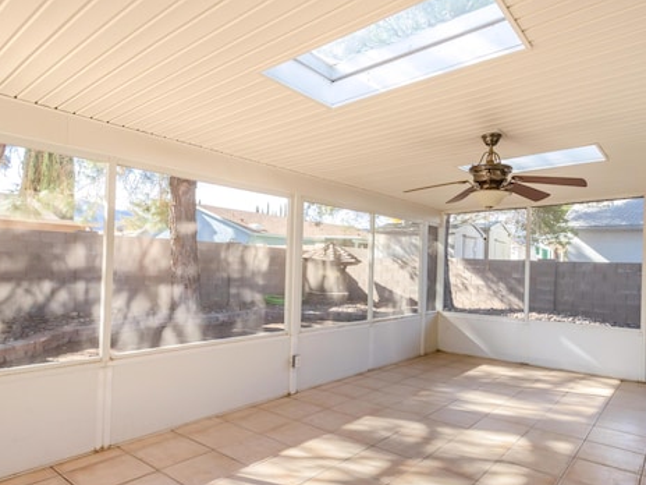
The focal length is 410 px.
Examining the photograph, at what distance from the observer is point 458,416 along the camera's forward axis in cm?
384

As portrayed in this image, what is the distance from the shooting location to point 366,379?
202 inches

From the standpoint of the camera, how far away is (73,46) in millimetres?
2143

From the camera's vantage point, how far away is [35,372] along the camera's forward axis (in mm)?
2938

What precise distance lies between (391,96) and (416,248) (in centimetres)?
438

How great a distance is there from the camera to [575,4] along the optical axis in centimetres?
157

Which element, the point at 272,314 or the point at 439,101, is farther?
the point at 272,314

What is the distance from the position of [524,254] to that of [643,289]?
158 centimetres

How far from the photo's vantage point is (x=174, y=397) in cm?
362

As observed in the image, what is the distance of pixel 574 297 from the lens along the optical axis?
18.1 feet

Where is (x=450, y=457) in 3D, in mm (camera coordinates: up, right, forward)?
(-1635, 974, 2983)

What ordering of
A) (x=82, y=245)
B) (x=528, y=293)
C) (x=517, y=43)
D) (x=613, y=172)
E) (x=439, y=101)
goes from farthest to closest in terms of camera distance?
(x=528, y=293) → (x=613, y=172) → (x=82, y=245) → (x=439, y=101) → (x=517, y=43)

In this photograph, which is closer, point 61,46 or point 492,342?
point 61,46

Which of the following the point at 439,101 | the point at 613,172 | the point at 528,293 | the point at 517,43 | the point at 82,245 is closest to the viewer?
the point at 517,43

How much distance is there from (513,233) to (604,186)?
63.7 inches

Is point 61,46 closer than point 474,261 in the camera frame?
Yes

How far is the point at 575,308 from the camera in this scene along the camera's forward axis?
5.50 meters

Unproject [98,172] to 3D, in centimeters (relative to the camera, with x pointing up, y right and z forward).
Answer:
(53, -170, 335)

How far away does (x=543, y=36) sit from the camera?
70.1 inches

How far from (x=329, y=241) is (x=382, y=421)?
2.23 m

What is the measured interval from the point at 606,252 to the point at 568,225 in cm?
62

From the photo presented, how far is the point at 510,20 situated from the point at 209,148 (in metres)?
2.81

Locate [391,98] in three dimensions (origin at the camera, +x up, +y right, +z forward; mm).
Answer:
(870, 429, 2522)
